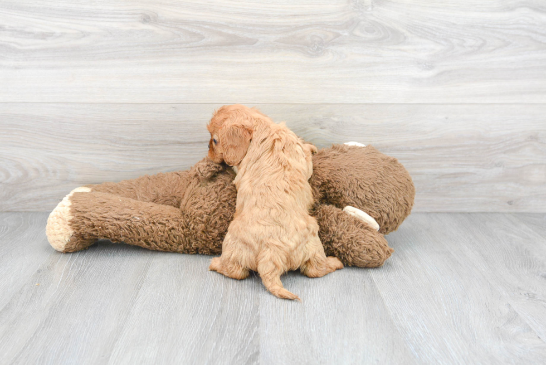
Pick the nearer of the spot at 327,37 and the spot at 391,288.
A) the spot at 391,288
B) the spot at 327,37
A
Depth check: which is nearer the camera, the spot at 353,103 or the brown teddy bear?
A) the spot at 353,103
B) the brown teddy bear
B
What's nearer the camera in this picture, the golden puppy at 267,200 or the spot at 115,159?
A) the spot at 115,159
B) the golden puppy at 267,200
B
